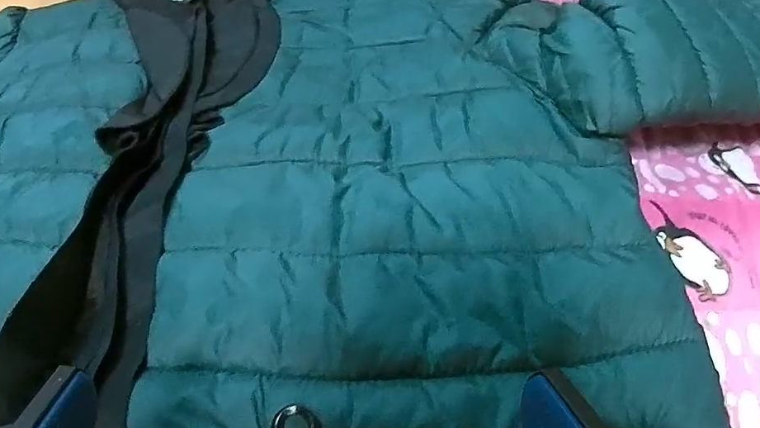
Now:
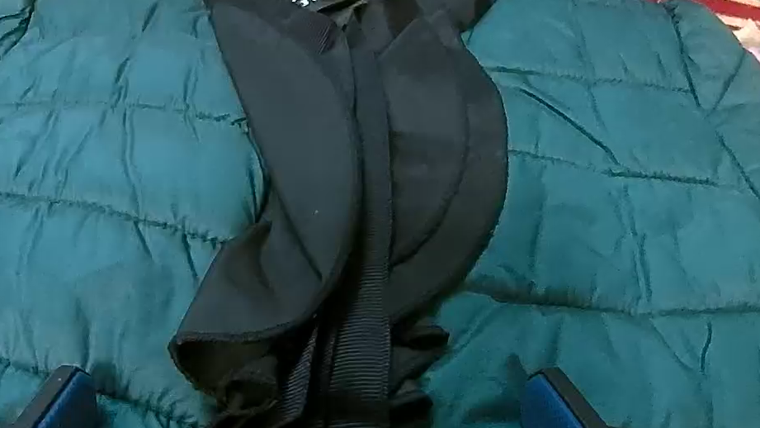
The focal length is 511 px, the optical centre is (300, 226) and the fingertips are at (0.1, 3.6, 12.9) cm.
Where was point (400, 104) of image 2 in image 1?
[220, 38]
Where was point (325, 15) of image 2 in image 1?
[191, 4]
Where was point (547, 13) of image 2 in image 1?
out of view
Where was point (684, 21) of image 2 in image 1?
out of view
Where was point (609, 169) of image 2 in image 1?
[348, 49]
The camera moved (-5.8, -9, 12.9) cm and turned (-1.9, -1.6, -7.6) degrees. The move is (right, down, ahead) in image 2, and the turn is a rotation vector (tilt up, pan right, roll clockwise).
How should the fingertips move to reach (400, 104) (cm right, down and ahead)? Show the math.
Same point in image 1: (220, 38)
Lens distortion: small
With the camera's turn undone = (220, 38) rotated by (1.9, 1.6, 7.6) degrees = (260, 11)
Parallax in x = 260 - 400 = -140 px
Pixels from centre = 260 - 300 = -40 px
Depth = (focal length · move right - pixels from centre · move ahead) / parallax = (511 · (-5.8) - (-40) · 12.9) / (-140) = (-2963.8 - (-516)) / (-140) = -2447.8 / (-140) = 17.5 cm
Right of the camera ≈ 3.5 cm
Down from the camera ≈ -4.3 cm
Offset = (right, down, depth) - fingertips = (3.5, -4.3, 17.5) - (0.1, 3.6, 12.9) = (3.4, -7.9, 4.6) cm
Would closing now pinch that exact spot? no
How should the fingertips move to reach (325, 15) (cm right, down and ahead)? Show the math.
Same point in image 1: (191, 4)
Lens distortion: too large to triangulate
Depth by eye ≈ 20.1 cm
Right of the camera ≈ 1.0 cm
Down from the camera ≈ -8.9 cm
Offset = (right, down, depth) - fingertips = (1.0, -8.9, 20.1) - (0.1, 3.6, 12.9) = (0.9, -12.5, 7.2) cm
Would closing now pinch that exact spot? no
